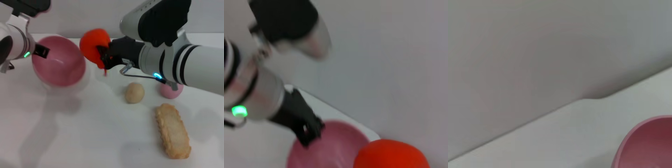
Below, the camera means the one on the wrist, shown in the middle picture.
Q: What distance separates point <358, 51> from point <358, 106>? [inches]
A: My estimate is 6.3 in.
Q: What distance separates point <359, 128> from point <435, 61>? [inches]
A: My estimate is 10.9 in.
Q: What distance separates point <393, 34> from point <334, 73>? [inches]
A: My estimate is 8.5 in.
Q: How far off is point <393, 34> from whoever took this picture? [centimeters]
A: Roughly 43.3 cm.
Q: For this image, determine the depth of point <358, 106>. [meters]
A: Estimated at 0.581 m.
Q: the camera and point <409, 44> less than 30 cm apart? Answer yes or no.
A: no
